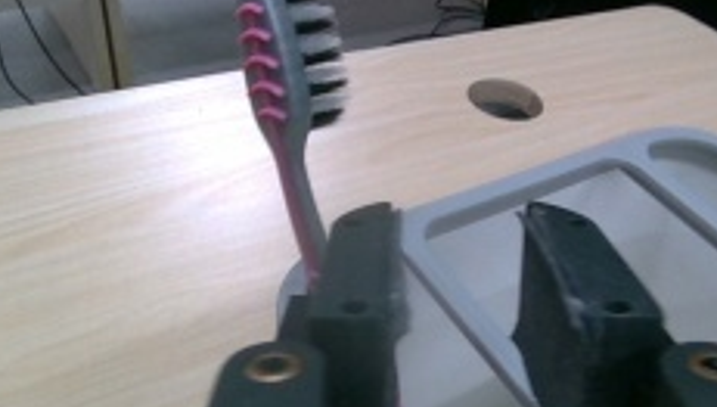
the surface at (401,26) z distance from camera = 186.3 cm
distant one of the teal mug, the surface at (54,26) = not visible
toothbrush position in the image = (293,79)
